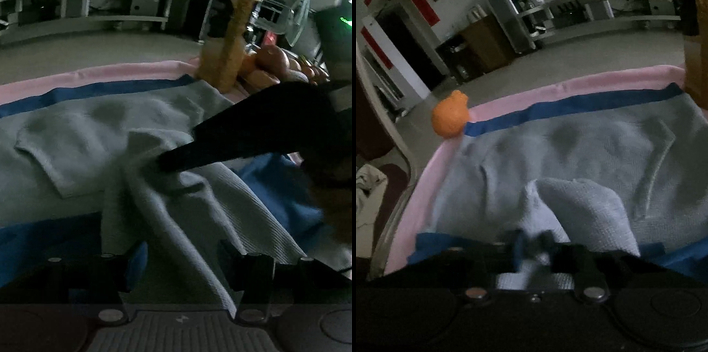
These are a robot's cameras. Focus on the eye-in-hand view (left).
the blue cloth @ 84,95 depth from viewpoint:
369 mm
distance camera to the light grey-blue knit garment @ 77,147:
282 mm
the tall bottle @ 230,33 distance from lens:
381 mm
the spot at 347,111 compared to the spot at 315,248, nearer:
the spot at 347,111
